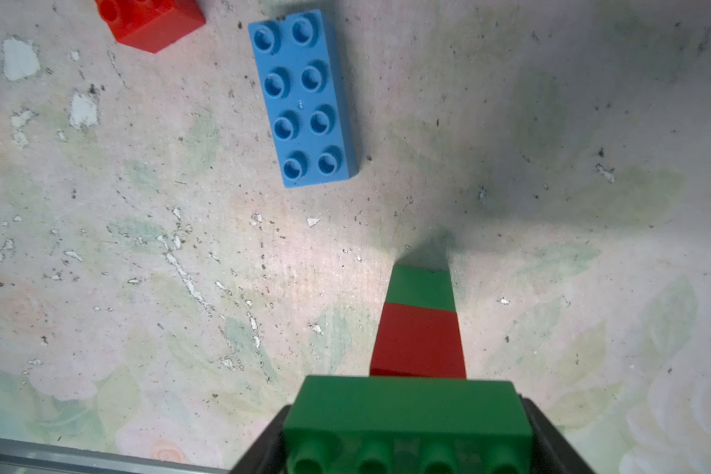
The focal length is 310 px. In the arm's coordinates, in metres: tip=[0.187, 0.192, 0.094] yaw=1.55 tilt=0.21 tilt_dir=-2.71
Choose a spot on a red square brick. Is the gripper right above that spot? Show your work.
Red square brick: pixel (417, 341)
Going straight down, the gripper lands at: (400, 412)
Offset right in the picture ≈ 0.004 m
Offset up in the picture ≈ 0.006 m
Picture right, in the arm's axes = (cos(yaw), sin(yaw)) = (cos(1.55), sin(1.55)) = (0.021, 1.000)
Picture up, in the arm's axes = (-sin(yaw), cos(yaw)) = (-1.000, 0.021)
Move = offset right · picture right + offset up · picture up = 0.004 · (0.021, 1.000) + 0.006 · (-1.000, 0.021) = (-0.006, 0.004) m
New position = tip + move = (0.187, 0.192) + (-0.006, 0.004) = (0.181, 0.196) m
Distance to move = √((-0.006)² + 0.004²) = 0.007 m
Lined up (within 0.02 m)? 0.007 < 0.02, so yes
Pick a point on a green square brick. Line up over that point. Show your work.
Green square brick: pixel (421, 286)
Going straight down, the gripper lands at: (400, 412)
Offset right in the picture ≈ 0.005 m
Offset up in the picture ≈ 0.010 m
Picture right, in the arm's axes = (cos(yaw), sin(yaw)) = (cos(1.55), sin(1.55)) = (0.021, 1.000)
Picture up, in the arm's axes = (-sin(yaw), cos(yaw)) = (-1.000, 0.021)
Move = offset right · picture right + offset up · picture up = 0.005 · (0.021, 1.000) + 0.010 · (-1.000, 0.021) = (-0.010, 0.005) m
New position = tip + move = (0.187, 0.192) + (-0.010, 0.005) = (0.177, 0.197) m
Distance to move = √((-0.010)² + 0.005²) = 0.011 m
Already lined up (within 0.02 m)? 0.011 < 0.02, so yes
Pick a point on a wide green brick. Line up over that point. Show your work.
Wide green brick: pixel (407, 409)
Going straight down, the gripper lands at: (400, 412)
Offset right in the picture ≈ 0.003 m
Offset up in the picture ≈ 0.014 m
Picture right, in the arm's axes = (cos(yaw), sin(yaw)) = (cos(1.55), sin(1.55)) = (0.021, 1.000)
Picture up, in the arm's axes = (-sin(yaw), cos(yaw)) = (-1.000, 0.021)
Move = offset right · picture right + offset up · picture up = 0.003 · (0.021, 1.000) + 0.014 · (-1.000, 0.021) = (-0.014, 0.003) m
New position = tip + move = (0.187, 0.192) + (-0.014, 0.003) = (0.173, 0.195) m
Distance to move = √((-0.014)² + 0.003²) = 0.014 m
Already lined up (within 0.02 m)? 0.014 < 0.02, so yes
